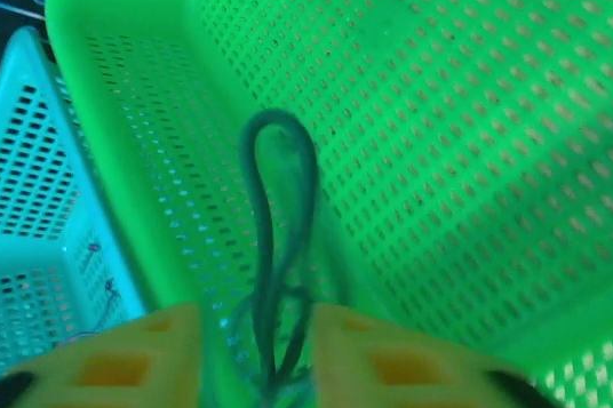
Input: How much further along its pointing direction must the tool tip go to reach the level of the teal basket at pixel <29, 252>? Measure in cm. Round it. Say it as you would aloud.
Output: twenty-seven centimetres
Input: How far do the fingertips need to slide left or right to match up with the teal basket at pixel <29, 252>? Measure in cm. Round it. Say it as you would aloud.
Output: twenty-two centimetres to the left
